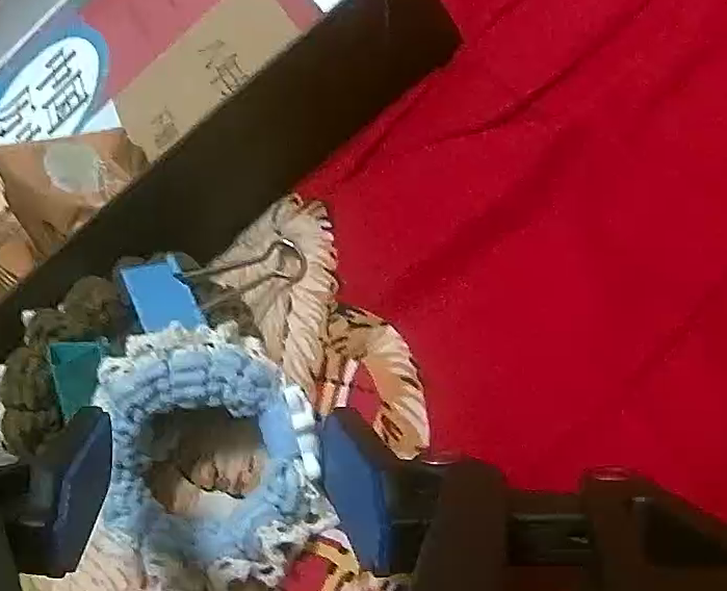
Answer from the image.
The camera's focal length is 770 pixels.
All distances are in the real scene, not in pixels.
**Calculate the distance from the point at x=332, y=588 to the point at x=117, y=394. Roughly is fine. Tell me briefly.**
Roughly 6 cm in a straight line.

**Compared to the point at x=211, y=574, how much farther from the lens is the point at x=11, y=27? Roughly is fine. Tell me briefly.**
18 cm.

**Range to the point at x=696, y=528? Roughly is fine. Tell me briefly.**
Looks like 8 cm.

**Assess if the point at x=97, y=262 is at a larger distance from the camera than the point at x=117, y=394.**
yep

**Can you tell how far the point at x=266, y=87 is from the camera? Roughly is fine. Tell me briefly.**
Close to 19 cm.

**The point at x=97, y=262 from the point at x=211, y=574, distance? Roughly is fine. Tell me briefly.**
approx 9 cm

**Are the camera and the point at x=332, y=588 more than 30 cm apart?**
nope

